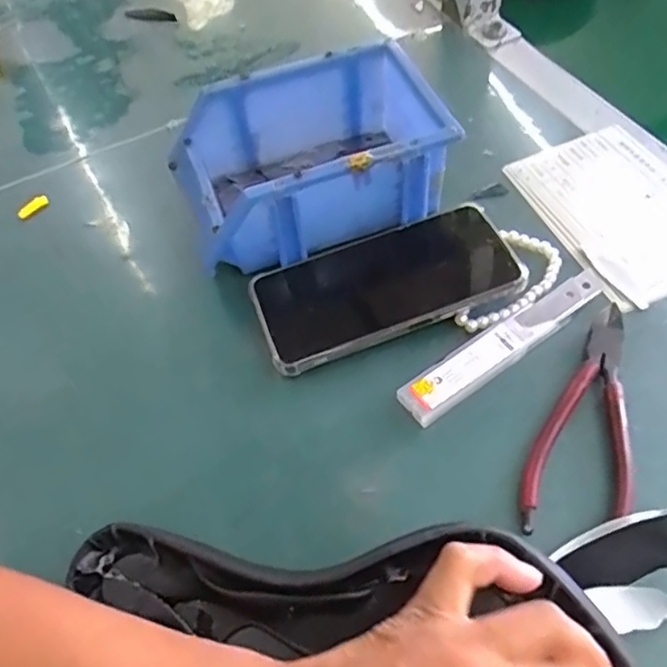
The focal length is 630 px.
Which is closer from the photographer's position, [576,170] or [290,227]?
[290,227]

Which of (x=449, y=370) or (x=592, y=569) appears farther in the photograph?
(x=449, y=370)

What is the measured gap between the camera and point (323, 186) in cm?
38.7

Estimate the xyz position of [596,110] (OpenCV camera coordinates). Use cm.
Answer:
(22.4, -19.0, 53.4)

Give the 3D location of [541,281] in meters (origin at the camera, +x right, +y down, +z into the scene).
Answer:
(0.134, -0.033, 0.403)

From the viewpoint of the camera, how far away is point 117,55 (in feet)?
2.051

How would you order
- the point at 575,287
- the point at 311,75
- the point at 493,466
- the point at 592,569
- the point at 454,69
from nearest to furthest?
the point at 592,569 → the point at 493,466 → the point at 575,287 → the point at 311,75 → the point at 454,69

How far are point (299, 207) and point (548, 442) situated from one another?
202 millimetres

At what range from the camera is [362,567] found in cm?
25.9

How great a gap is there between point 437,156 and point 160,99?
0.293 meters

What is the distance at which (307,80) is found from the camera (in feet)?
1.477

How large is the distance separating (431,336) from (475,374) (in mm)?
42

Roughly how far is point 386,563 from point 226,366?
0.193 meters

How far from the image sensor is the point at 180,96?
57.1cm

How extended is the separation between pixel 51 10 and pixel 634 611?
803mm

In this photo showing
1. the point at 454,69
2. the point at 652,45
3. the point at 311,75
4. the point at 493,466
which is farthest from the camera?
the point at 652,45

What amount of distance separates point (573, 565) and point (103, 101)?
53.1 cm

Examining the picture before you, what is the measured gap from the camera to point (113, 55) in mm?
621

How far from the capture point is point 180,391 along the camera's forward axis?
42.6 cm

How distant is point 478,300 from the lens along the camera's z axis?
39.6 centimetres

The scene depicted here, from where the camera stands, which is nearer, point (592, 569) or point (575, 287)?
point (592, 569)

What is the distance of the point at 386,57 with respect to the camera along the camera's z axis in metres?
0.456

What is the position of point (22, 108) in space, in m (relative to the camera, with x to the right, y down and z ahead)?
(-0.293, -0.212, 0.588)
